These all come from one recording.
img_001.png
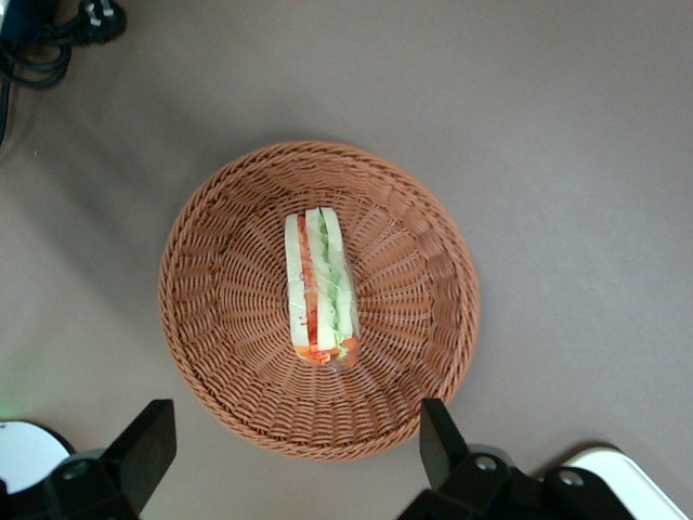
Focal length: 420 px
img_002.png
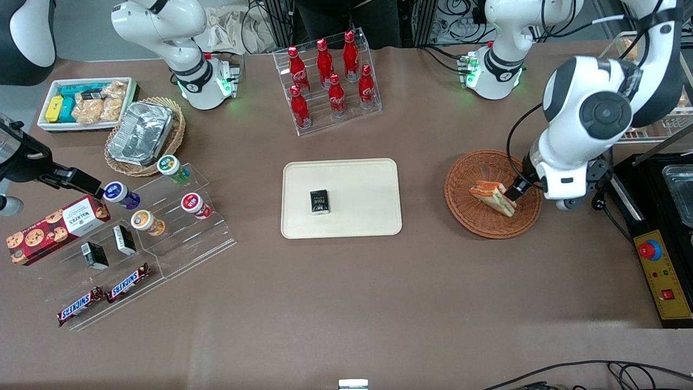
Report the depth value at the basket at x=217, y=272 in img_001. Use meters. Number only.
0.428
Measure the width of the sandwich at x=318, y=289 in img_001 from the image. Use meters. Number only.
0.050
